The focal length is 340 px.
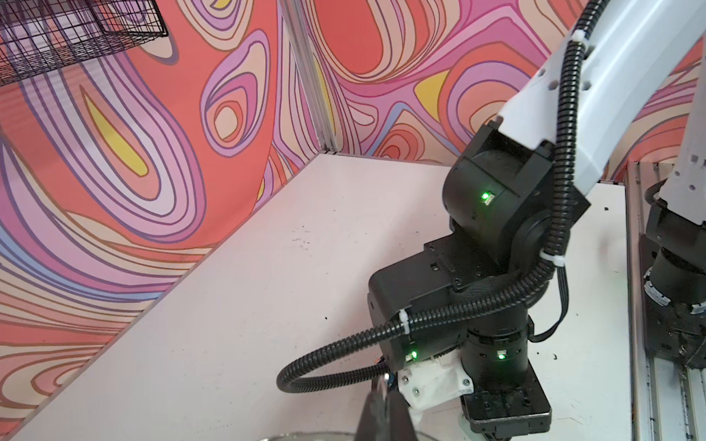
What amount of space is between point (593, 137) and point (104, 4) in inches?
26.59

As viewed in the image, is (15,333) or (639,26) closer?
(639,26)

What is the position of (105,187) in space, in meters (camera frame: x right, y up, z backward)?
(-0.399, 0.050, -0.598)

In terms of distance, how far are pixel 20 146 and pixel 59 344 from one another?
28.2 centimetres

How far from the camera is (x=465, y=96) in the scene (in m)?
0.726

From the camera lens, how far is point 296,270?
62.8 cm

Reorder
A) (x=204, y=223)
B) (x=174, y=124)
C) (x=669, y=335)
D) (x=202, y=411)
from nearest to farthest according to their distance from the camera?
(x=669, y=335) → (x=202, y=411) → (x=174, y=124) → (x=204, y=223)

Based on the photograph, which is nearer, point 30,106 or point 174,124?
point 30,106

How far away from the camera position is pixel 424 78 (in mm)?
753

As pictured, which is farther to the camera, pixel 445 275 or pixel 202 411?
pixel 202 411

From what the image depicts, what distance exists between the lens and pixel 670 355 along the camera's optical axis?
1.172 ft

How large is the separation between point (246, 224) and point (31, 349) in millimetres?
372

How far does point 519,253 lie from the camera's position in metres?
0.201

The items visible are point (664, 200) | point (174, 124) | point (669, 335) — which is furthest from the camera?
point (174, 124)

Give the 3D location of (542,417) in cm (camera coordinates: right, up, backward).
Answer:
(15.0, -14.5, -25.8)

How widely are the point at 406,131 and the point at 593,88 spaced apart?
68.8 cm

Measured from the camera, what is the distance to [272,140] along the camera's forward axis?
34.12 inches

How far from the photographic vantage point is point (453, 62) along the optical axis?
0.699 m

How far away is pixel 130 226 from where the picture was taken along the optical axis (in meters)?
0.637

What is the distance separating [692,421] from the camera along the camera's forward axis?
31.6cm

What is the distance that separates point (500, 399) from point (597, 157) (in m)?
0.193

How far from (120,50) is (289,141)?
0.483m

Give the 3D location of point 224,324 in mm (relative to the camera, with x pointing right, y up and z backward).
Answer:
(-204, -156, -572)
